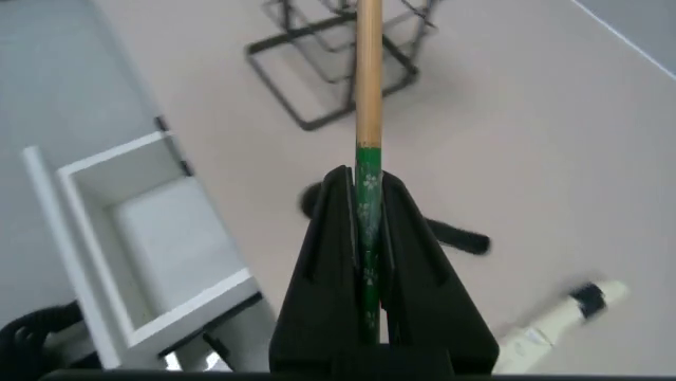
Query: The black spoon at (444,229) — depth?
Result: 0.314 m
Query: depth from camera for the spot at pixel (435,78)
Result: 0.418 m
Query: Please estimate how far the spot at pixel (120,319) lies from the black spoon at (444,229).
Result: 0.466 m
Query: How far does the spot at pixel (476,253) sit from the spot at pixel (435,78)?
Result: 0.221 m
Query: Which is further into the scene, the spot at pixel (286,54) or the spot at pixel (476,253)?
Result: the spot at pixel (286,54)
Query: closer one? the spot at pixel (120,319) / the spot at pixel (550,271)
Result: the spot at pixel (550,271)
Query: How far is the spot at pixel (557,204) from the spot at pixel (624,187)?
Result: 0.092 m
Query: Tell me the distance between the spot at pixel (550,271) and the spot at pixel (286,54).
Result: 0.363 m
